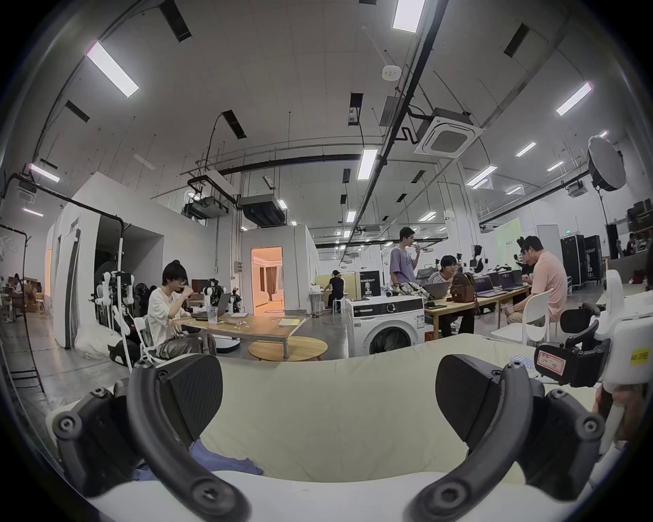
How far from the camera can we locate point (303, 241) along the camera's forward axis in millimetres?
6491

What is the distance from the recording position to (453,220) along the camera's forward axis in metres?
5.754

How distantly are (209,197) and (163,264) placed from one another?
2258 millimetres

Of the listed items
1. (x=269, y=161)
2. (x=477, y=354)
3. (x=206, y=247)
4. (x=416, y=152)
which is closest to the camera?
(x=477, y=354)

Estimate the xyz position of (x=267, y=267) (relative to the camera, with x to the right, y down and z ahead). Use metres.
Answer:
(-2.093, 0.208, 6.631)

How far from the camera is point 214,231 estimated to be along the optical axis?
5638 mm

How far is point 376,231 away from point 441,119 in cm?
676.9

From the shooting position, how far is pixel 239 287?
5.924 metres

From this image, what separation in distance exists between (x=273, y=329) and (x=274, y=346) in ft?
2.202

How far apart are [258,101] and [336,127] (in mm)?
2243

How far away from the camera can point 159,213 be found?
347.9cm

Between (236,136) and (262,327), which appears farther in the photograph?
(236,136)

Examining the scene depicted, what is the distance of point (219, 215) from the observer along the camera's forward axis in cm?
555.3

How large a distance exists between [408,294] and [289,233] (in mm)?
5327

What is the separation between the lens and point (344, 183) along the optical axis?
7689 mm

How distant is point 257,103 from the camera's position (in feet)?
11.252

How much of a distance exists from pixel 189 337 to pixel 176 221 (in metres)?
4.365

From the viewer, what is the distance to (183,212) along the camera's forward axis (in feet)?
15.569

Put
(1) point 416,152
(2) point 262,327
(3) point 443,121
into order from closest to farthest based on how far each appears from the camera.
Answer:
(2) point 262,327, (3) point 443,121, (1) point 416,152

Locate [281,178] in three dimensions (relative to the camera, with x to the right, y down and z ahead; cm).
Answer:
(-176.8, -322.0, 692.8)

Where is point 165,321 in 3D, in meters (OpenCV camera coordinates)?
(-1.267, 0.471, 1.129)

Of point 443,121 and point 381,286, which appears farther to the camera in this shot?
point 381,286
